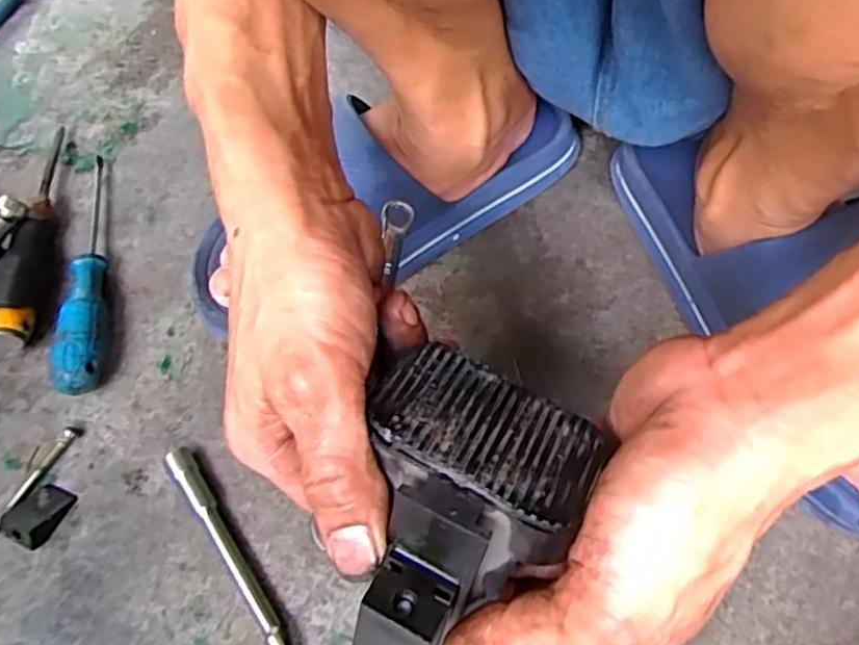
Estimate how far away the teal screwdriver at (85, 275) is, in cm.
44.4
